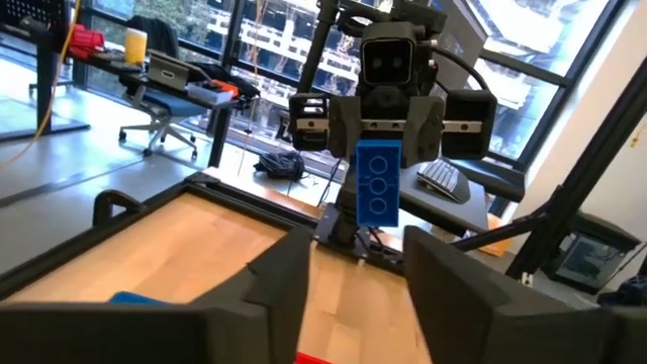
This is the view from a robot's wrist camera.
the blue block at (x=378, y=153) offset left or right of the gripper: Right 1.1 inches.
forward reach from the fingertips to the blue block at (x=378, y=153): 5.3 inches.
